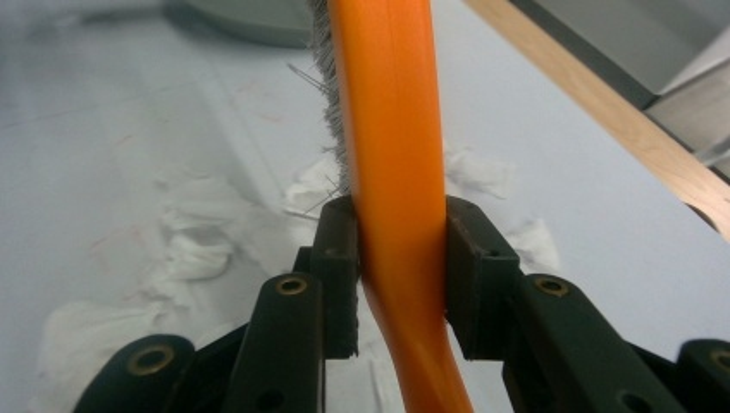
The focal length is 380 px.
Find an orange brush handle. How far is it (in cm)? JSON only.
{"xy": [381, 28], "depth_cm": 8.0}
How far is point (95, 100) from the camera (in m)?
0.276
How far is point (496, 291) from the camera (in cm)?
7.5
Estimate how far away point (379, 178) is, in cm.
8.7
